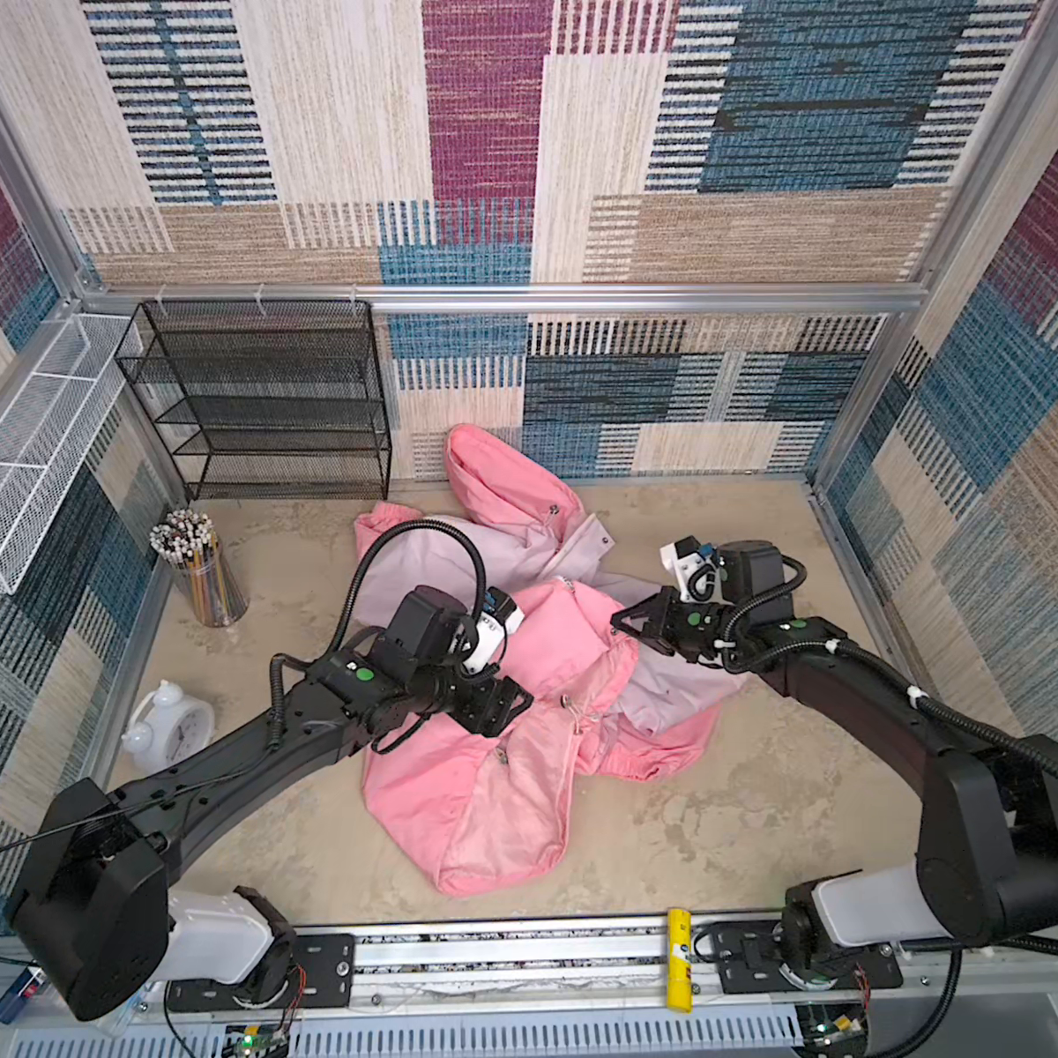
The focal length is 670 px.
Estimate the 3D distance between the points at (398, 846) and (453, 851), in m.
0.069
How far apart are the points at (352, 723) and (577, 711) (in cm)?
34.7
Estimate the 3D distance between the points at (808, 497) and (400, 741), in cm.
91.0
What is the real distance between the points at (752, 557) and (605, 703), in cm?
27.2
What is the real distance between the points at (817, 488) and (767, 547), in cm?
65.5
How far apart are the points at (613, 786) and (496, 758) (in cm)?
15.6
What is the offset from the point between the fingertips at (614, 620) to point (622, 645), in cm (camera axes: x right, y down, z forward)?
0.9, 3.2, -0.7
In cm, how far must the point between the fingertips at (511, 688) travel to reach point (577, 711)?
8.6
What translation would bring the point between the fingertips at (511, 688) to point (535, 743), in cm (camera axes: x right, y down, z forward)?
3.1, 7.6, 3.2
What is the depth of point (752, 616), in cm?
69.6
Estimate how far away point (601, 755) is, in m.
0.853
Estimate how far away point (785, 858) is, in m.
0.823
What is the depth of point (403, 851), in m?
0.816
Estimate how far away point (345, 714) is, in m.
0.551
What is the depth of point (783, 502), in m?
1.194
